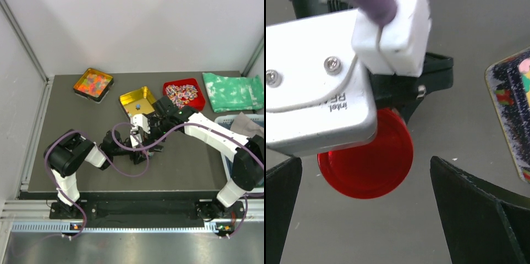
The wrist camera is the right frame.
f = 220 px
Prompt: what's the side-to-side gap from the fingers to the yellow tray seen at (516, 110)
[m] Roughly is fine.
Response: It's 0.16 metres to the right.

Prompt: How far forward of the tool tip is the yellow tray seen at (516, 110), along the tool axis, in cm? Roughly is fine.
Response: The yellow tray seen at (516, 110) is 9 centimetres ahead.

